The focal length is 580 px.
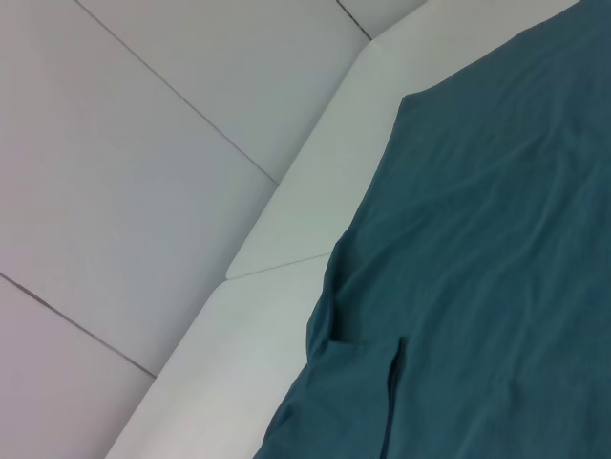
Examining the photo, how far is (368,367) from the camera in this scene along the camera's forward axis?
1.500 feet

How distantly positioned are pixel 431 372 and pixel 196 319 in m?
0.536

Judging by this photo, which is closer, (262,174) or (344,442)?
(344,442)

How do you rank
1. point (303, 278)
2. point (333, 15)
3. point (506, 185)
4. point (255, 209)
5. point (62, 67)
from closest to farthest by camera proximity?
1. point (506, 185)
2. point (303, 278)
3. point (62, 67)
4. point (255, 209)
5. point (333, 15)

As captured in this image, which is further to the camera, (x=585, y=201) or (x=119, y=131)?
(x=119, y=131)

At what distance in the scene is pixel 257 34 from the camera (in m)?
1.049

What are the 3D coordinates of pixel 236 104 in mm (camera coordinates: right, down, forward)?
(-130, -222, 1011)

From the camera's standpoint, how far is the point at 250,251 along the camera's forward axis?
0.888 m

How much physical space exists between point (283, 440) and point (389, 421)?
0.103 m

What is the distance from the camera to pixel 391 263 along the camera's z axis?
0.543m

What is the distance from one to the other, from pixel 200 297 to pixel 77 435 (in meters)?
0.260

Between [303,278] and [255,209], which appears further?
[255,209]

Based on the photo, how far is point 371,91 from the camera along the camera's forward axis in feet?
3.120

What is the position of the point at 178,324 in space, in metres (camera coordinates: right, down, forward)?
(-0.209, 0.146, 0.913)

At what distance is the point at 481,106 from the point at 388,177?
0.128m

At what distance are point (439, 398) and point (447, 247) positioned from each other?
0.149m

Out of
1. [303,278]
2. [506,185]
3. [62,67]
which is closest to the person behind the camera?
[506,185]

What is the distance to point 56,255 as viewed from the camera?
826 mm

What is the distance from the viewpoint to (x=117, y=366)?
857mm

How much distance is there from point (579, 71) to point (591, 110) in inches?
2.72

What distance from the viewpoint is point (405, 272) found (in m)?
0.517

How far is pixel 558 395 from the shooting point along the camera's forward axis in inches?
12.67

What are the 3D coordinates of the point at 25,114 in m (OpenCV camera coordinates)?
(-0.399, -0.165, 0.817)
